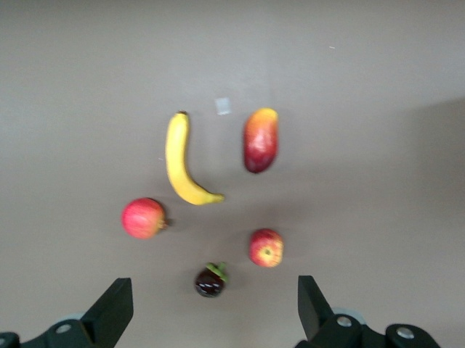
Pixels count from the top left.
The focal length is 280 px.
The true width of the apple near (265, 251) is 62 millimetres.
Measured in 3D, the distance from the banana near (186, 188) to the apple near (265, 251) is 193 millimetres.
From the lens, the apple near (265, 251) is about 530 millimetres away.
